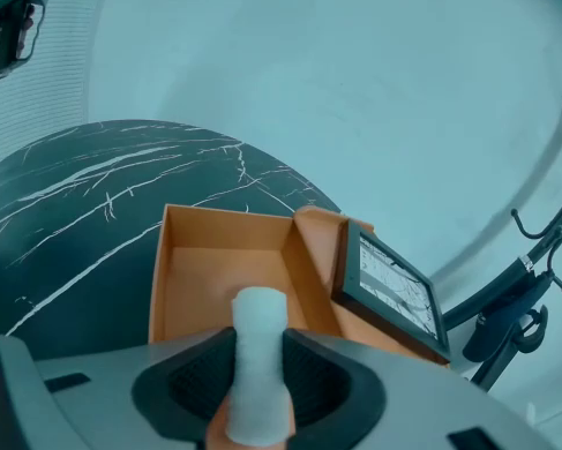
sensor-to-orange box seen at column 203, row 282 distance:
0.149 m
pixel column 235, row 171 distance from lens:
0.363 m
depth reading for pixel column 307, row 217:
0.191 m
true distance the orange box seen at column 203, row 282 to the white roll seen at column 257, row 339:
0.086 m
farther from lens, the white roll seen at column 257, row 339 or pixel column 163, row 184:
Pixel column 163, row 184
